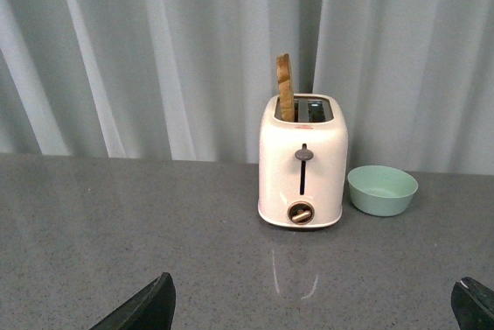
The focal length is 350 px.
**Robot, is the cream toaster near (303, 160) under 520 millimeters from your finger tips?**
yes

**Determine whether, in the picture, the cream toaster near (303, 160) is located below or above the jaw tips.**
above

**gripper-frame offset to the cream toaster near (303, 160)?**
right by 25 millimeters, then down by 104 millimeters, then forward by 367 millimeters

